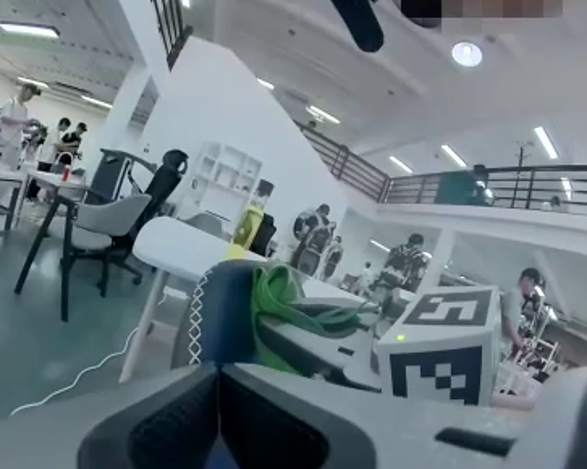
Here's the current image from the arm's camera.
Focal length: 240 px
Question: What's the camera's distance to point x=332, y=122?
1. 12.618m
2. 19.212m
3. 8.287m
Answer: 3.

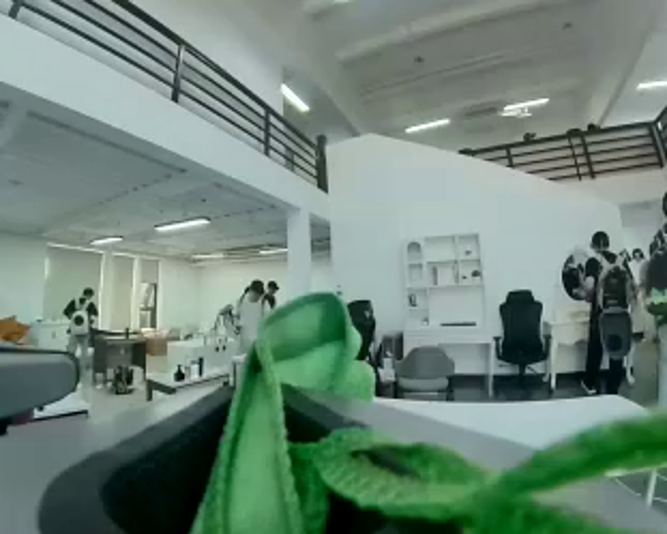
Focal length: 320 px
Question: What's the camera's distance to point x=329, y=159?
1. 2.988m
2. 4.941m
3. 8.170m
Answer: 2.

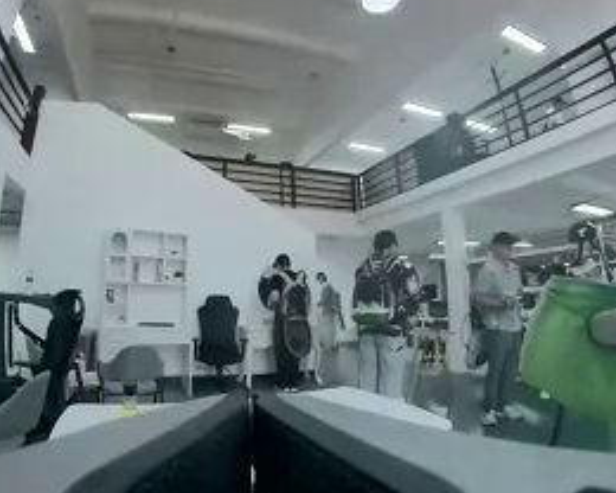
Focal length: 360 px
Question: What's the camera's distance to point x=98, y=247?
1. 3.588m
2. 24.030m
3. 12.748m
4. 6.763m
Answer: 1.

